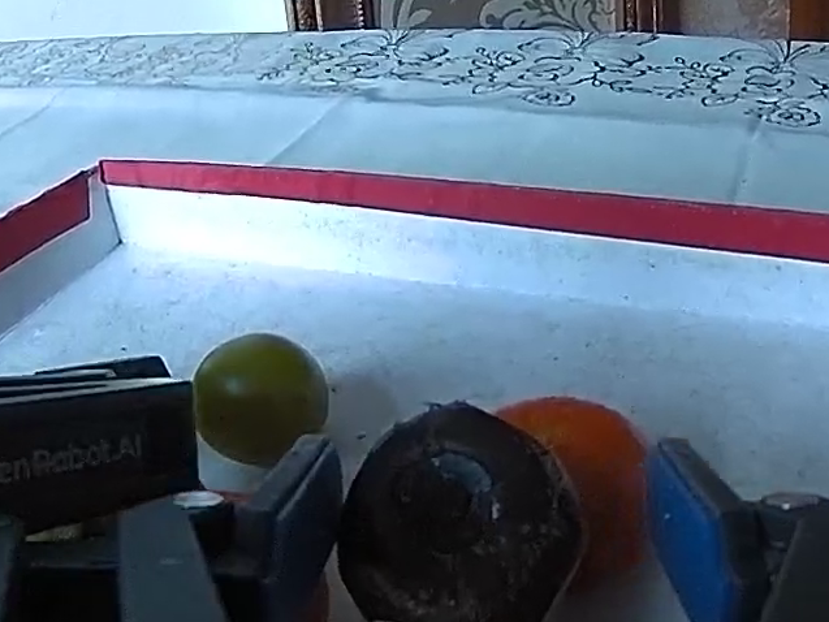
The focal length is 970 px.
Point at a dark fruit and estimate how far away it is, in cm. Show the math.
Position in the image: (460, 544)
Edge pixels: (357, 476), (561, 591)
Size in pixels = √((561 − 357)² + (591 − 476)²) = 234 px
Real size ≈ 3.3 cm
Distance = focal length × real size / size in pixels = 970 × 3.3 / 234 = 13.7 cm
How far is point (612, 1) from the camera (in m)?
1.042
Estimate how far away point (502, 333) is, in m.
0.280
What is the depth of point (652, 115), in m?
0.455
